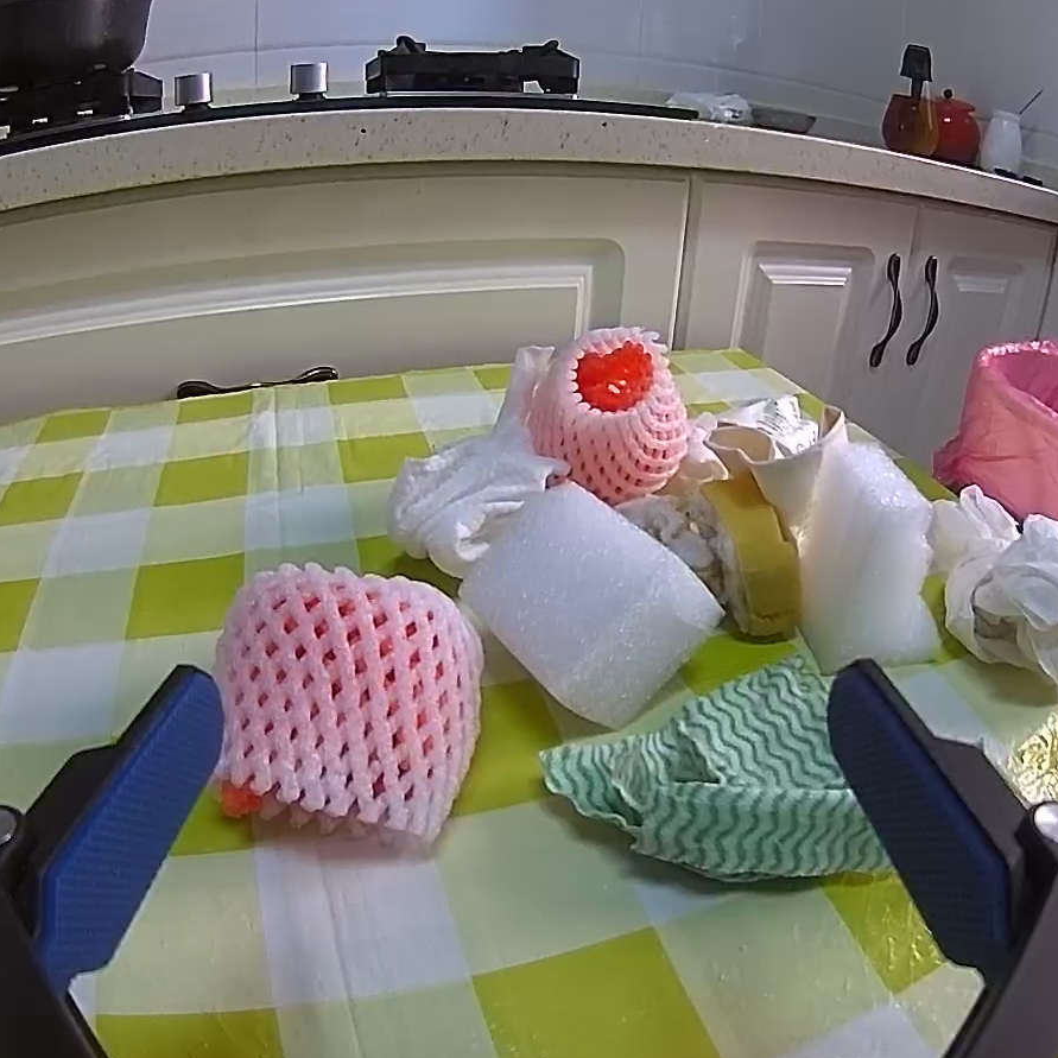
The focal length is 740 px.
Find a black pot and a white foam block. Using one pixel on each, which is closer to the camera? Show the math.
Black pot: at (64, 20), depth: about 51.2 cm
White foam block: at (578, 594), depth: about 23.8 cm
Compare the depths: 23.8 < 51.2
Closer to the camera: white foam block
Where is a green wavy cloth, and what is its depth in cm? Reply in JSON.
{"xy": [737, 792], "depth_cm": 18.6}
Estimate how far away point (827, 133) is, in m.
1.112
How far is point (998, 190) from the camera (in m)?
0.662
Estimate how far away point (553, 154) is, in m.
0.515
